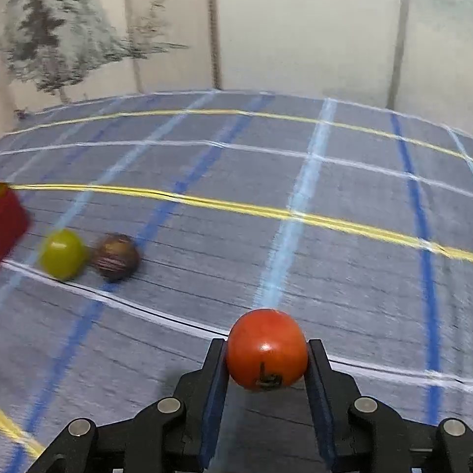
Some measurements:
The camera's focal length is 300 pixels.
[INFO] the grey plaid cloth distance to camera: 20.1 cm
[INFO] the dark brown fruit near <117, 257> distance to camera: 17.7 cm
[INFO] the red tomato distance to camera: 10.0 cm
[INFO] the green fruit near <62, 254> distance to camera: 17.1 cm
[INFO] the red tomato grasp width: 2.9 cm
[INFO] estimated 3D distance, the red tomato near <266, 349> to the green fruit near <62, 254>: 15.9 cm
